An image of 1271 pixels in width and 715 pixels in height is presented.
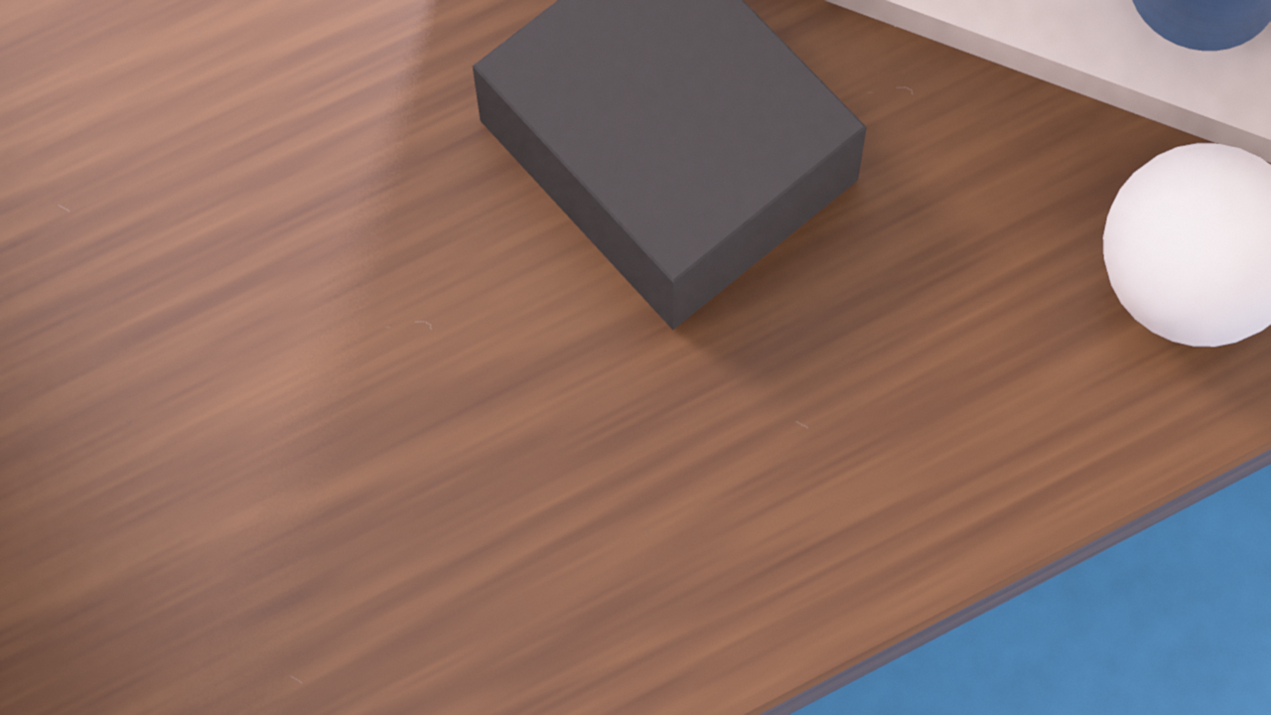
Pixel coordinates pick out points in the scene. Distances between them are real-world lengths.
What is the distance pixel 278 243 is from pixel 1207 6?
32.3 cm

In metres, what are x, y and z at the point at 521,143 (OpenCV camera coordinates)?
(-0.038, -0.072, 0.970)

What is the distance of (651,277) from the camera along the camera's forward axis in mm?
947

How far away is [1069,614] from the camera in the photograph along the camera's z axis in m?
1.563

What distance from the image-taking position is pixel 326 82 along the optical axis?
3.292 feet

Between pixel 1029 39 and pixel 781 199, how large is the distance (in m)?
0.115

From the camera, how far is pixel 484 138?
39.20 inches

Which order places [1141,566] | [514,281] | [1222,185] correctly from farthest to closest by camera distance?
[1141,566]
[514,281]
[1222,185]

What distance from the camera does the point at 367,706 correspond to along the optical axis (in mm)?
929

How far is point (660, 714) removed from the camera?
0.927 metres

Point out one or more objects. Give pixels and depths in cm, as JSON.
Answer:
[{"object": "box", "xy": [670, 136], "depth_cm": 94.5}]

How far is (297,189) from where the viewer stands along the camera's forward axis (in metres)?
0.990

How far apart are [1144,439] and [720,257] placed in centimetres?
15.5

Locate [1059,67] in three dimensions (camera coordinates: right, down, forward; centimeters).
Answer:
(14.6, -10.0, 98.8)

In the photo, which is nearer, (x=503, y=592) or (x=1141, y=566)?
(x=503, y=592)

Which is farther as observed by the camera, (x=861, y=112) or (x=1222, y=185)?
(x=861, y=112)

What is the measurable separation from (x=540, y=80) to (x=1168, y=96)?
215 millimetres

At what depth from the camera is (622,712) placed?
927mm
